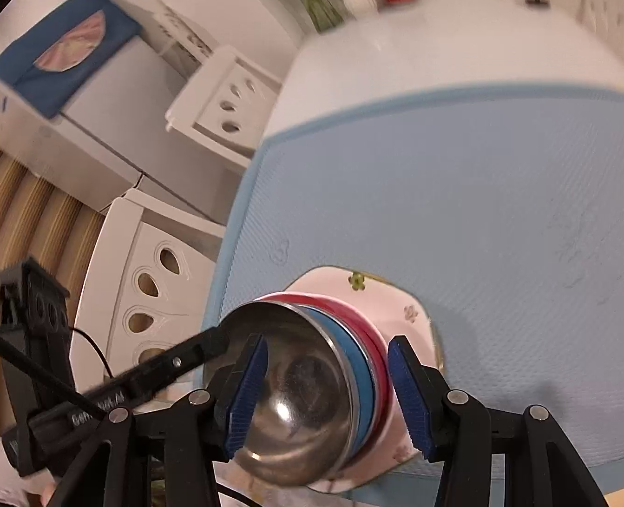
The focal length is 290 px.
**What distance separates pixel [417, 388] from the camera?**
About 3.0 inches

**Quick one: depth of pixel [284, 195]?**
About 14.9 inches

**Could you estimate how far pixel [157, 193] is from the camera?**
About 34.4 inches

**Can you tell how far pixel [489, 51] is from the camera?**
About 12.8 inches

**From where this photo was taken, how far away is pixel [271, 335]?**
About 6.0 inches

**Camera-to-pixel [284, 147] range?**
About 16.9 inches

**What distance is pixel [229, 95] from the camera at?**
About 22.5 inches

